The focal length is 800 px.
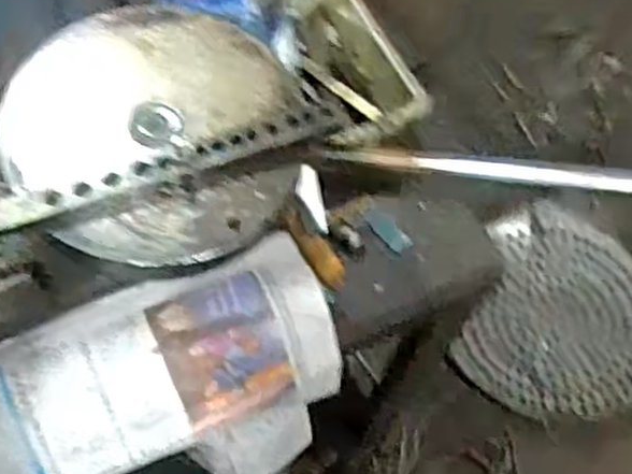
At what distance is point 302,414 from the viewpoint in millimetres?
749

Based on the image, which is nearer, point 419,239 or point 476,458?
point 419,239

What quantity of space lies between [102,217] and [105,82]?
0.104 m

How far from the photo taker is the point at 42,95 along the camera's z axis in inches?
19.46

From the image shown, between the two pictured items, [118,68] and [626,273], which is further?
[626,273]

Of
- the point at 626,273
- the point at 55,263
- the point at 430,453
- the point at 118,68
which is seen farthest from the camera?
the point at 626,273

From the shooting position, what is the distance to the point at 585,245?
1433 mm

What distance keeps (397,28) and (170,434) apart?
5.208ft

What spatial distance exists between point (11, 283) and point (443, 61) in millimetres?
1721

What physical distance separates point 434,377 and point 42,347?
85.7 cm

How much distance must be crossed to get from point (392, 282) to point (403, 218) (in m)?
0.050

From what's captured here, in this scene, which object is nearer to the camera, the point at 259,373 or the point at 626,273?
the point at 259,373

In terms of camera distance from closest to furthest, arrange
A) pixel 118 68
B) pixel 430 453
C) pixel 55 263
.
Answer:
pixel 55 263
pixel 118 68
pixel 430 453

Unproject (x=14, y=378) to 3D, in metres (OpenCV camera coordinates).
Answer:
(-0.205, 0.096, 0.514)

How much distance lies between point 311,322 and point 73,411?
6.89 inches

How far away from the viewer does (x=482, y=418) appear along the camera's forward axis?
4.276 feet

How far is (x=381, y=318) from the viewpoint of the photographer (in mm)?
622

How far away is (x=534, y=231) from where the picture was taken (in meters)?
1.446

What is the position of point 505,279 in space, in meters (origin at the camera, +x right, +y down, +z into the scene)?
(0.322, 0.078, 1.430)

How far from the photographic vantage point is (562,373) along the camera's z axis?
54.12 inches

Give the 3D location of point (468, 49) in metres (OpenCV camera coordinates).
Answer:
(0.359, -0.448, 2.034)

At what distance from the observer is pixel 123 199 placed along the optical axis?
1.506 ft

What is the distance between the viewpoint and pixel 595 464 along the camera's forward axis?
1.319 m
